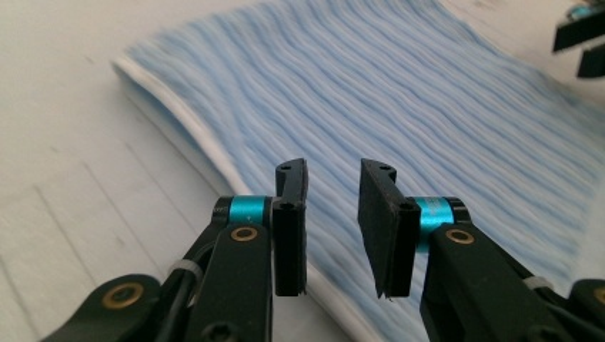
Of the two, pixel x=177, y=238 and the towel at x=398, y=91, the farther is the towel at x=398, y=91.
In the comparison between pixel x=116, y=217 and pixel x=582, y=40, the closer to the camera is pixel x=116, y=217.
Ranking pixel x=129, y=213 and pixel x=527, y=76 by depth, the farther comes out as pixel x=527, y=76.
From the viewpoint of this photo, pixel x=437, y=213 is 7.8 cm away.
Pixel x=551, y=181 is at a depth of 19.3 cm.
